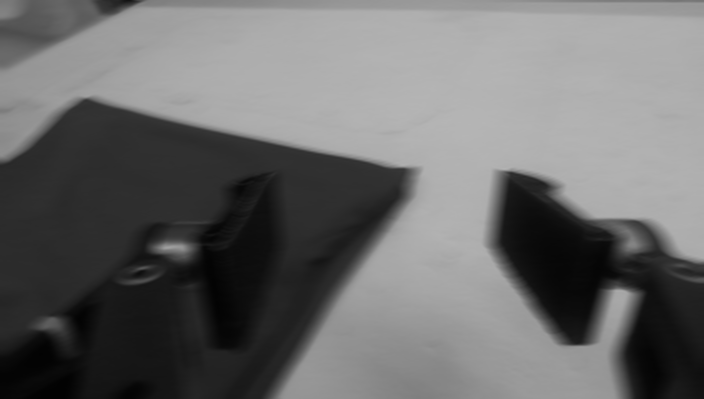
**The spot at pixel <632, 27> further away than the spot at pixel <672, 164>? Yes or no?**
Yes.

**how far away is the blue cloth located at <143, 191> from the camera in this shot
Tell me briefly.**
About 9.8 inches.

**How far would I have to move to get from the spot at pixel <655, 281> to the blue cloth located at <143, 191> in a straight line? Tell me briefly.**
roughly 10.7 inches

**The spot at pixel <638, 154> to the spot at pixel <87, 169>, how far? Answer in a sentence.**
The distance is about 14.6 inches.

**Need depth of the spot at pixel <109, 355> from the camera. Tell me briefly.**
Somewhere near 2.0 inches.

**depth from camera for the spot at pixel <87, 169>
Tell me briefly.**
Roughly 11.1 inches.

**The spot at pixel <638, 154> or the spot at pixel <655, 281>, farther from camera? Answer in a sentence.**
The farther one is the spot at pixel <638, 154>.

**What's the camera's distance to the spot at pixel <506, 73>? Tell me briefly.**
Roughly 10.8 inches.

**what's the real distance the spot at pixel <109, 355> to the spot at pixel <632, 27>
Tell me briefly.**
Around 14.9 inches.

